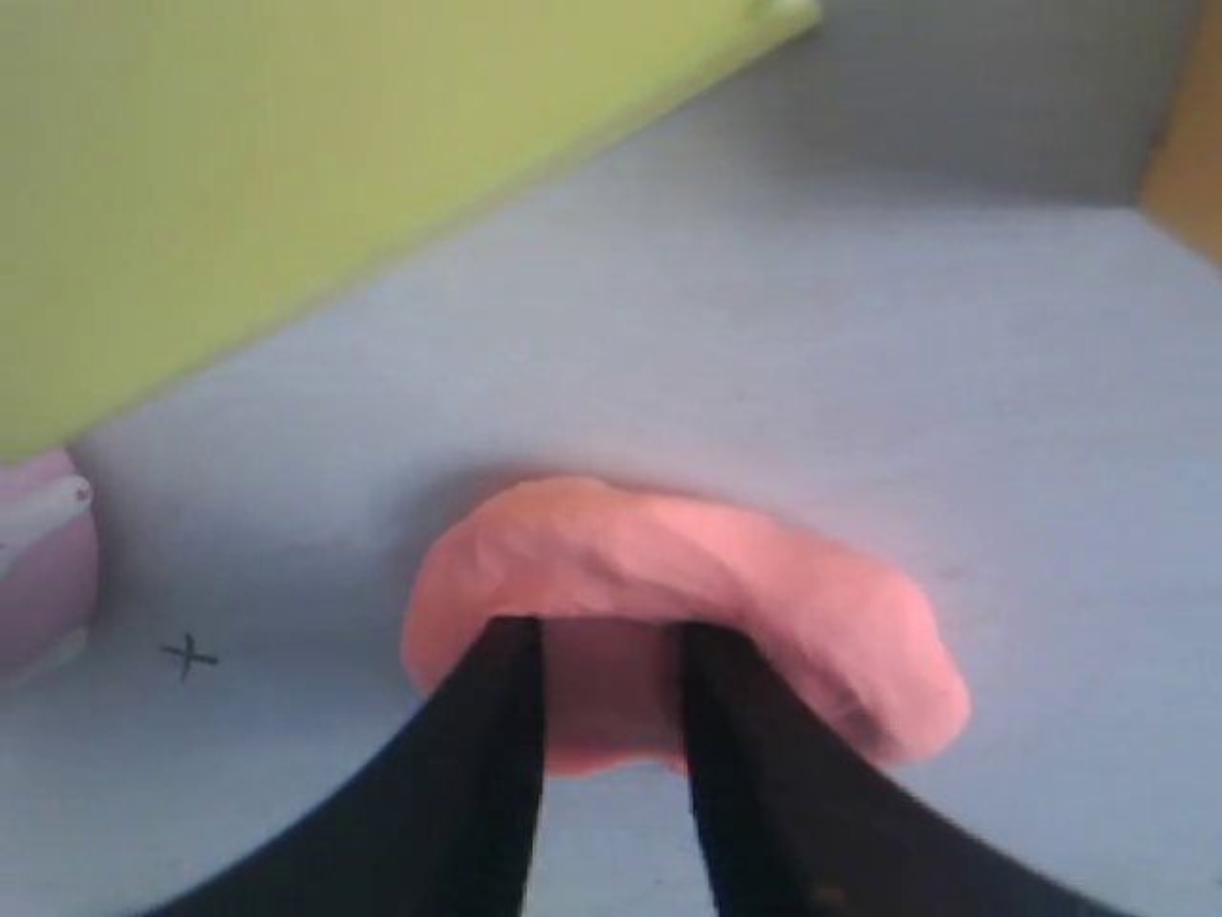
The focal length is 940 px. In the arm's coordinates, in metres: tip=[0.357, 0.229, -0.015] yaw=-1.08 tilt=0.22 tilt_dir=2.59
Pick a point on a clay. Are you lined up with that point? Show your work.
Clay: pixel (604, 562)
Spot straight below the gripper: (620, 686)
Gap right in the image ≈ -0.003 m
Gap up in the image ≈ 0.018 m
Image right, in the arm's axes = (cos(yaw), sin(yaw)) = (cos(-1.08), sin(-1.08)) = (0.471, -0.882)
Image up, in the arm's axes = (-sin(yaw), cos(yaw)) = (0.882, 0.471)
Move = gap right × image right + gap up × image up = -0.003 × (0.471, -0.882) + 0.018 × (0.882, 0.471) = (0.014, 0.011) m
Target = tip + move = (0.357, 0.229) + (0.014, 0.011) = (0.371, 0.240) m
Length of the move = √(0.014² + 0.011²) = 0.018 m
Lined up (within 0.02 m)? 0.018 < 0.02, so yes
